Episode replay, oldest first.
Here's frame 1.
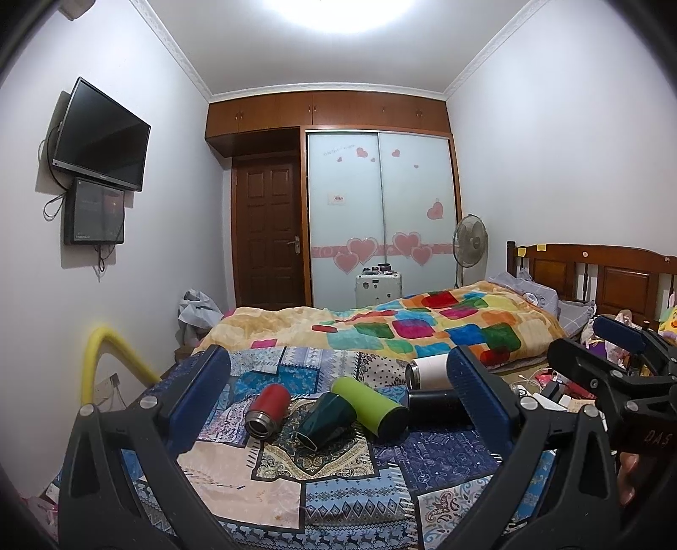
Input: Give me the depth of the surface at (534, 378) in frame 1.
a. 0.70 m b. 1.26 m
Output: a. 0.70 m
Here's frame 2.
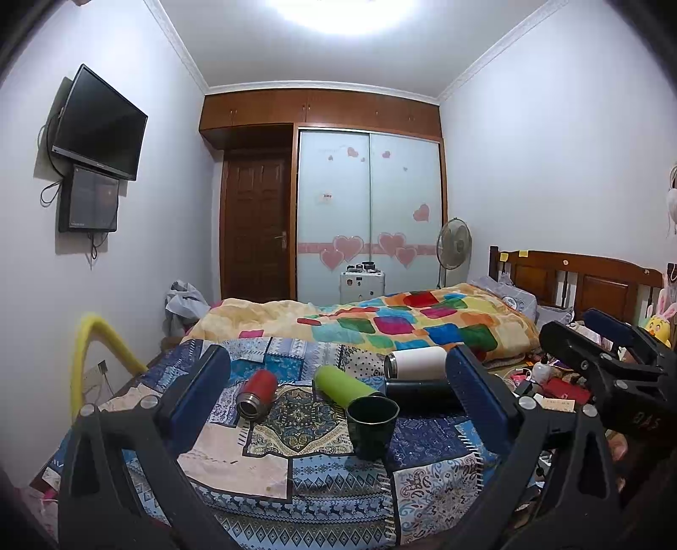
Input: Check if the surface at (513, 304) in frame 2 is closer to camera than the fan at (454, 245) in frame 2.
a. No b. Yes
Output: b. Yes
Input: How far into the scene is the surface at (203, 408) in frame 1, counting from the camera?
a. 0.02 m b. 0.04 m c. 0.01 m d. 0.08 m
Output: d. 0.08 m
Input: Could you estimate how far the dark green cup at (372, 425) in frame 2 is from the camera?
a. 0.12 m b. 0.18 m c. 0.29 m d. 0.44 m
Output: c. 0.29 m
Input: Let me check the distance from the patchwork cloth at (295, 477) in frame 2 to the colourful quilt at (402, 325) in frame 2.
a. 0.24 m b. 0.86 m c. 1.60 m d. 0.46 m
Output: b. 0.86 m
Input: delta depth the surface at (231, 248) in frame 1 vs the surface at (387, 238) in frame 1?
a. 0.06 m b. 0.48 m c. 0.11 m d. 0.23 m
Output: b. 0.48 m
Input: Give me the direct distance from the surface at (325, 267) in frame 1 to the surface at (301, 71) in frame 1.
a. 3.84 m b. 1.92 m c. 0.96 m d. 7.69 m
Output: b. 1.92 m
